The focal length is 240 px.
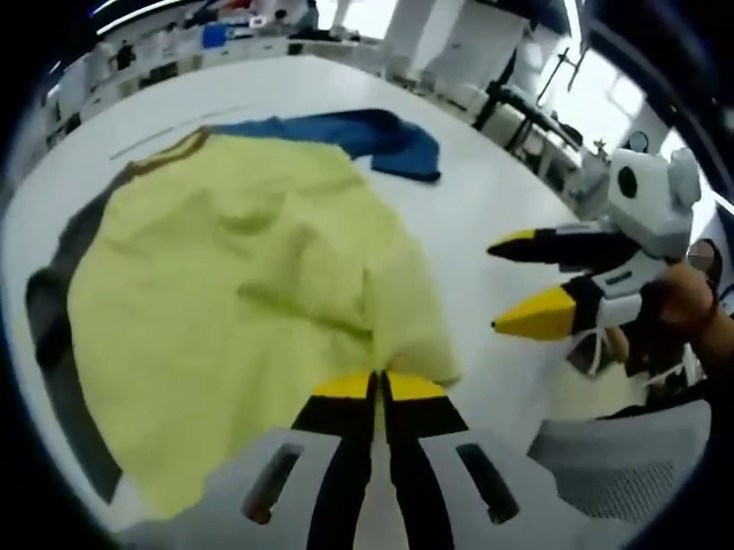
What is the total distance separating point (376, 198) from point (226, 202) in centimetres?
13.5

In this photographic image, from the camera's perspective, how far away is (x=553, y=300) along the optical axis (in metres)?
0.105

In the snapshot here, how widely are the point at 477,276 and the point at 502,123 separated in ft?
5.796

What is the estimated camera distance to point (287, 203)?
7.41 inches

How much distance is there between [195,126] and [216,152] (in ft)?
0.413

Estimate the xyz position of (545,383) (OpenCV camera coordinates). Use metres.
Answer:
(0.147, 0.100, 0.158)

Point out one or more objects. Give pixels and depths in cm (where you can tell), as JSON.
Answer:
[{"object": "grey mesh chair", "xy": [625, 464]}, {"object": "blue sleeve", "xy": [384, 135], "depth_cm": 28.3}, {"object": "yellow garment", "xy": [252, 287], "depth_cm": 13.8}, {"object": "white table", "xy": [493, 195], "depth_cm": 30.8}, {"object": "dark grey strip", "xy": [57, 309]}]

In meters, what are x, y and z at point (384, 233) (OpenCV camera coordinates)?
(0.007, -0.029, 0.197)

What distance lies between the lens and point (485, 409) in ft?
0.449

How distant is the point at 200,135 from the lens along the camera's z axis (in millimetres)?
212

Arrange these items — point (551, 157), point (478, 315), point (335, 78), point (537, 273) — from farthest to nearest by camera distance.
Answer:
point (551, 157) → point (335, 78) → point (537, 273) → point (478, 315)

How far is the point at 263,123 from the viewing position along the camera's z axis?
0.261 metres

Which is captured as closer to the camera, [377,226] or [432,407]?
[432,407]

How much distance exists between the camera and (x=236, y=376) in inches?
4.29

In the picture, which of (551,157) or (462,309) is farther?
(551,157)

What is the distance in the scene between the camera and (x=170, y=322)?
0.356 ft

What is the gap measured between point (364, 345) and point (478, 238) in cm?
16.8

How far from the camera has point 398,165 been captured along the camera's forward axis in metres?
0.269
